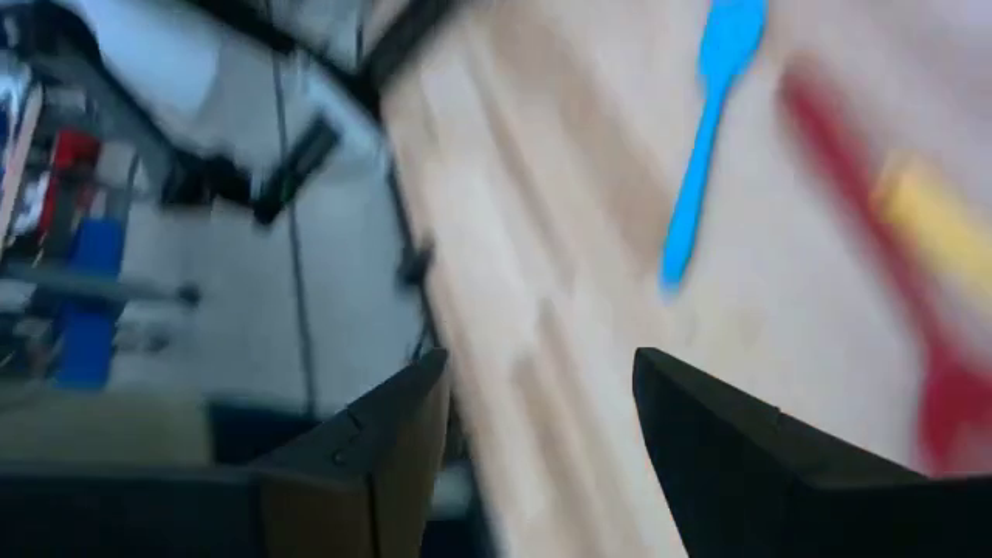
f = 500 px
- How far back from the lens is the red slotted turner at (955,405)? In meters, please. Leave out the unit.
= 0.218
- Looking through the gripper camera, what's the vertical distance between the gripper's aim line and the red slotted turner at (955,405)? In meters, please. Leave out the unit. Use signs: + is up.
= -0.072
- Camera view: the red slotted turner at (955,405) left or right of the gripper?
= right
